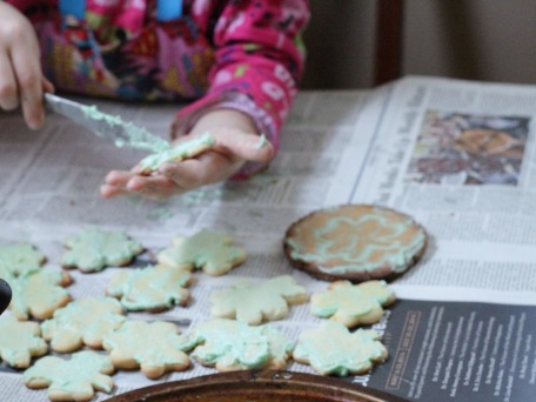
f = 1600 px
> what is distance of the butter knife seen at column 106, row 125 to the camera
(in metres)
Its depth is about 1.226 metres.
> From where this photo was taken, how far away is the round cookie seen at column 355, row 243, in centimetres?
Its depth is about 117.9 centimetres.
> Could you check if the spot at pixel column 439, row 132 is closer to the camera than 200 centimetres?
Yes
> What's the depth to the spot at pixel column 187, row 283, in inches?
It's about 45.9 inches away.
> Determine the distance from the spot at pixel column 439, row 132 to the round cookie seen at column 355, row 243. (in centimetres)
Looks like 18.9 centimetres.
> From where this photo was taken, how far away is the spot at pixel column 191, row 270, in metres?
Roughly 1.188 metres.
